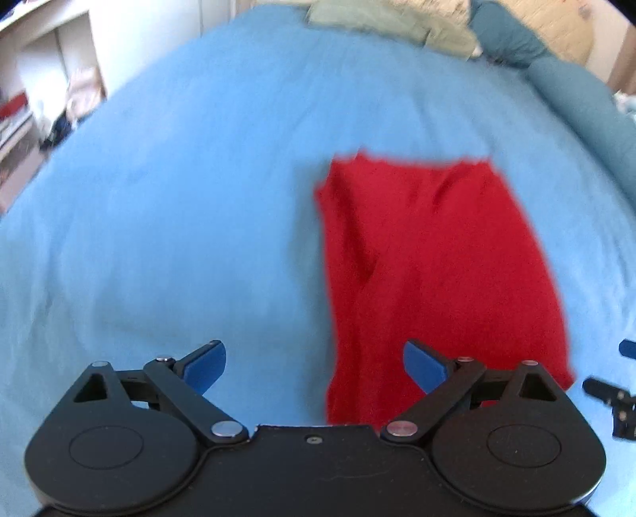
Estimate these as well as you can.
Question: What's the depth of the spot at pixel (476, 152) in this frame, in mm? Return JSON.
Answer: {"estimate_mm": 371}

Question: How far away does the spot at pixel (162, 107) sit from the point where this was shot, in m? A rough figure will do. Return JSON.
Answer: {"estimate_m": 0.34}

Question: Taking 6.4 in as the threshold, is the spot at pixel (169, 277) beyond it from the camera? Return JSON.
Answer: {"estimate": true}

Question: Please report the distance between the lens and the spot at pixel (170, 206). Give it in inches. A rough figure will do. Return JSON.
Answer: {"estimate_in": 10}

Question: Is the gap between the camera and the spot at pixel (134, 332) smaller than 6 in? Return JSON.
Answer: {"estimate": false}

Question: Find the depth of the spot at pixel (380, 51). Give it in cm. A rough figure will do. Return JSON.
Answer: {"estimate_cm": 61}

